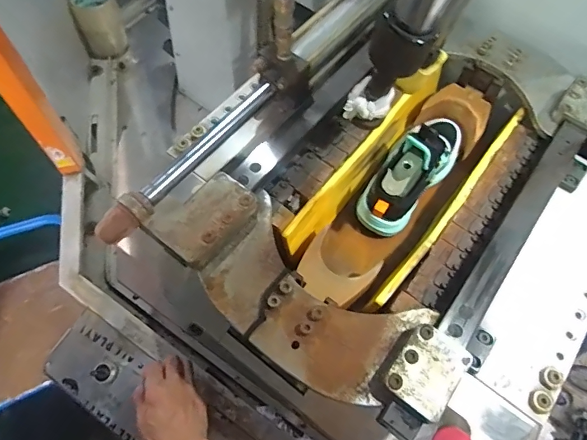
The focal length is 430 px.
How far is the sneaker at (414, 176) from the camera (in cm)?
62.1
